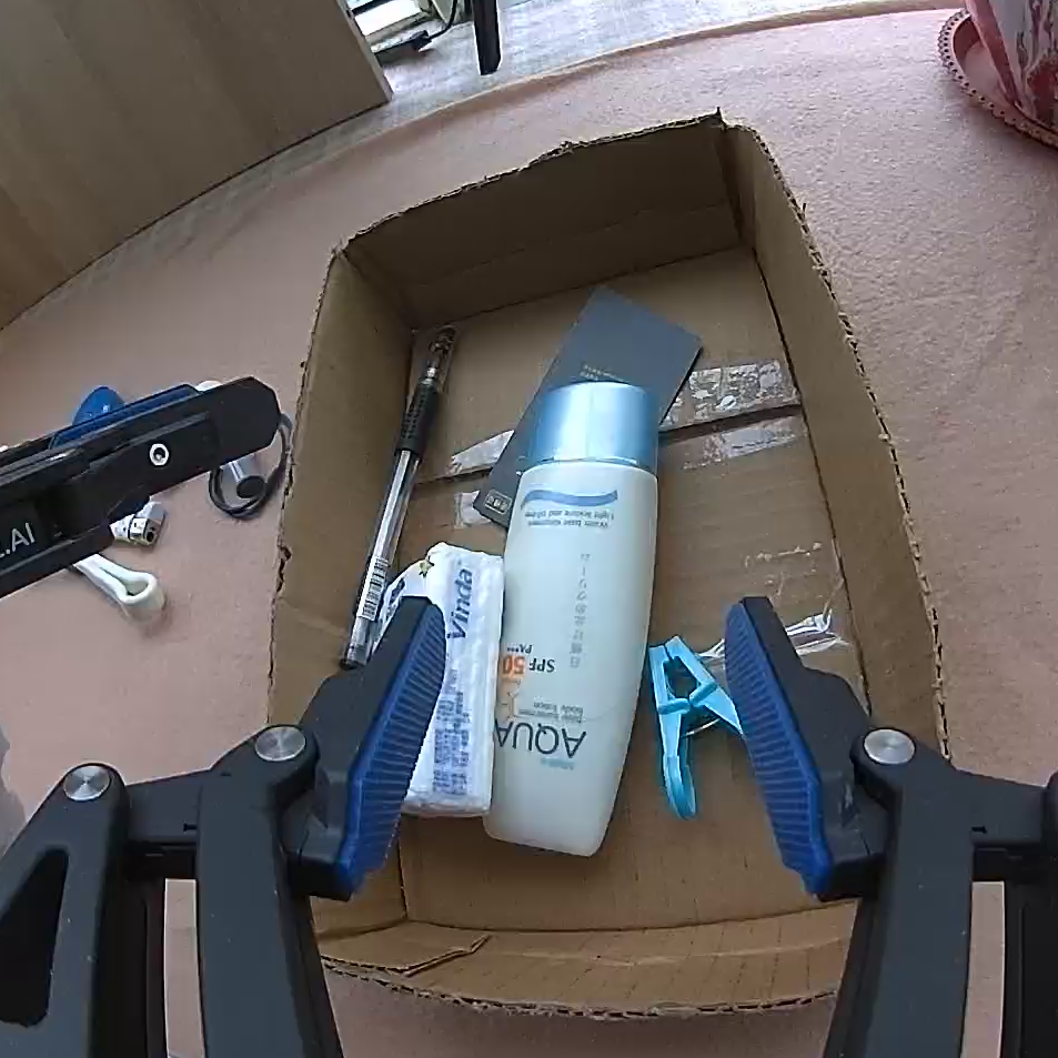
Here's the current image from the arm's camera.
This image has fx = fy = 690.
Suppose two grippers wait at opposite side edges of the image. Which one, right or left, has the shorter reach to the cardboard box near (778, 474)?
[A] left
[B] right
B
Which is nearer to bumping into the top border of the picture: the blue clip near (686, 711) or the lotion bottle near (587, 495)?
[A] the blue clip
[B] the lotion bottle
B
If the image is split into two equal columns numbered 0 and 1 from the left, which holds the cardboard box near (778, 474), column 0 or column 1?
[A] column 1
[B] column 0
A
